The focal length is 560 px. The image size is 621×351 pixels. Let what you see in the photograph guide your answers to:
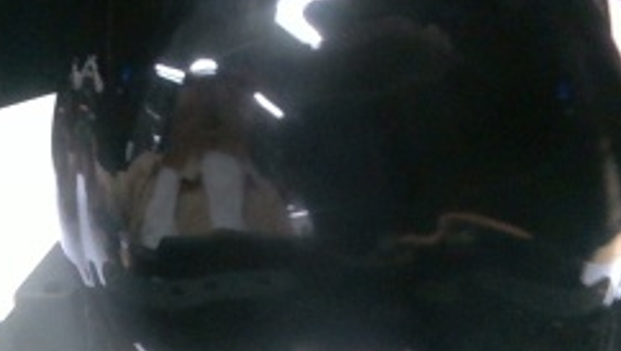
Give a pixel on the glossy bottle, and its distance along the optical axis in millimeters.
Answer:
[363,119], 53 millimeters

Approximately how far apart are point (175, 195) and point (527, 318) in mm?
41

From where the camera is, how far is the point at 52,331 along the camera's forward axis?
69 millimetres

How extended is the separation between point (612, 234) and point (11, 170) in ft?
1.328

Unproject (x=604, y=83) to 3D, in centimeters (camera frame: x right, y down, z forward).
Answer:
(2.9, -0.9, 5.8)

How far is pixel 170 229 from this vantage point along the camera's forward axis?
58mm

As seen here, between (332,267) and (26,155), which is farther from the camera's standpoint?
(26,155)

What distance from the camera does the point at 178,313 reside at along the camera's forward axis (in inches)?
2.39

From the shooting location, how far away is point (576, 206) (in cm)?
6.0

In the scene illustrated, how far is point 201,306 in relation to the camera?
0.195 feet

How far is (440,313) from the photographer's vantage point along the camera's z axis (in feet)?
0.197

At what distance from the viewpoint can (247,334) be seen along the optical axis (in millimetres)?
60

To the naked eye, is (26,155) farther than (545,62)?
Yes

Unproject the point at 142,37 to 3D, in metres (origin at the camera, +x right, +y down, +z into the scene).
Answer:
(-0.018, -0.014, 0.057)

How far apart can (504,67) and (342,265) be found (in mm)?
24

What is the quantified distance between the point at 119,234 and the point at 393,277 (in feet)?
0.100

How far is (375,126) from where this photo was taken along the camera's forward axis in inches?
2.10
